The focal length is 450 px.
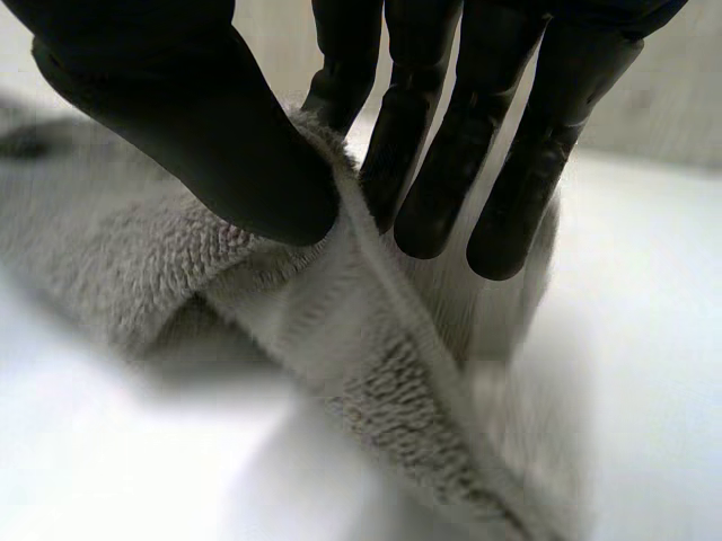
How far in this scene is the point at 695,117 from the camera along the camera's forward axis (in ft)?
1.74

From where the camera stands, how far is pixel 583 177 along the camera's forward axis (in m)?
0.51

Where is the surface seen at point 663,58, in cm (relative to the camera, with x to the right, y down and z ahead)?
(36.6, -24.9, 52.5)

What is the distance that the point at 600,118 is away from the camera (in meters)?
0.58

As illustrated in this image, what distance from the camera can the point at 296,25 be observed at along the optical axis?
0.76 metres

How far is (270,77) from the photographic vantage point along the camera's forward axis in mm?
840

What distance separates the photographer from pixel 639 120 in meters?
0.56

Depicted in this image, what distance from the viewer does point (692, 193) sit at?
478 mm

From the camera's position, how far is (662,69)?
529mm

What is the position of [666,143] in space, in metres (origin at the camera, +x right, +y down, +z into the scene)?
(0.390, -0.156, 0.555)

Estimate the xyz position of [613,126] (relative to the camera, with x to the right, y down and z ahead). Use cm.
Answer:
(33.6, -18.4, 57.8)

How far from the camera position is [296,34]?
0.77 meters
